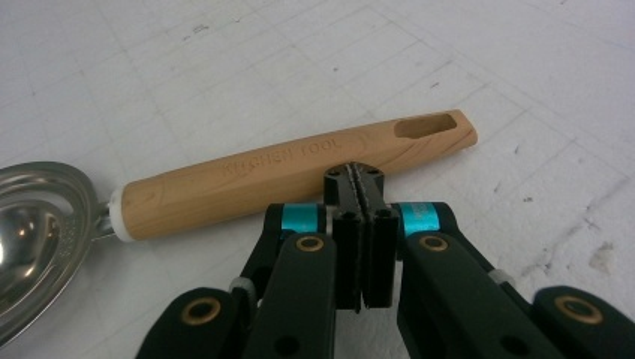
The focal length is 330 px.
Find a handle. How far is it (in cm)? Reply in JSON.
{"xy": [300, 169], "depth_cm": 9.3}
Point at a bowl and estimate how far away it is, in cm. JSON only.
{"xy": [29, 240], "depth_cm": 10.9}
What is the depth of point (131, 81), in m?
0.159
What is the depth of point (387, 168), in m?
0.096
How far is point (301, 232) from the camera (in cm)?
7.2
